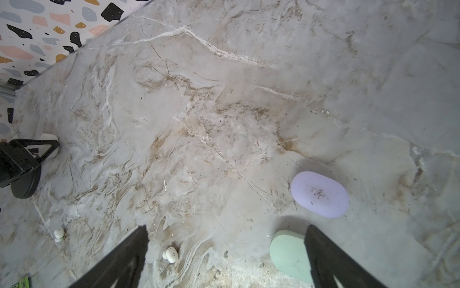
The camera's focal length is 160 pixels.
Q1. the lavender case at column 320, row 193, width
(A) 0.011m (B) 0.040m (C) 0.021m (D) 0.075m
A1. (B) 0.040m

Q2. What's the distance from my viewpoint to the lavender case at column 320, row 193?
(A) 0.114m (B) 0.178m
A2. (B) 0.178m

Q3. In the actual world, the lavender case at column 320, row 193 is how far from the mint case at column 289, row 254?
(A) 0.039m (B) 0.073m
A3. (B) 0.073m

